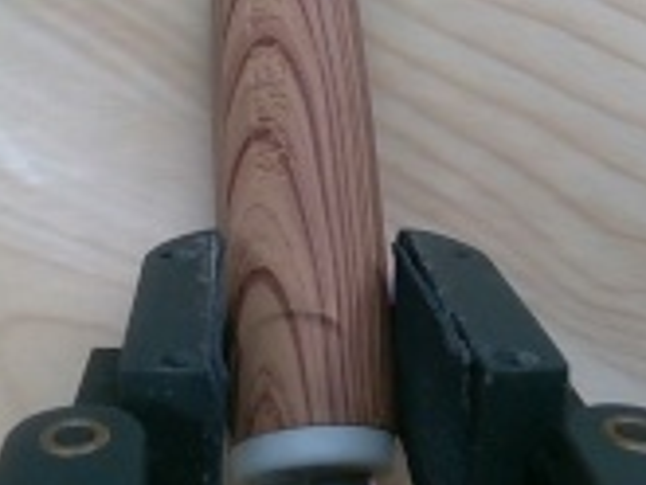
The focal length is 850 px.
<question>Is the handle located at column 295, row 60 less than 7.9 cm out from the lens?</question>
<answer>No</answer>
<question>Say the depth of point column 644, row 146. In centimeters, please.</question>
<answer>13.5 cm</answer>
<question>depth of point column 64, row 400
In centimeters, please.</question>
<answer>11.6 cm</answer>
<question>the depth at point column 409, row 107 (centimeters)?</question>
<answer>13.7 cm</answer>
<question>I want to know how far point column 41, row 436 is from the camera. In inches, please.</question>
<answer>2.7 in</answer>
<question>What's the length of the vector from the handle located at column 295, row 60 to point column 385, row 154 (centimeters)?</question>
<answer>3.6 cm</answer>
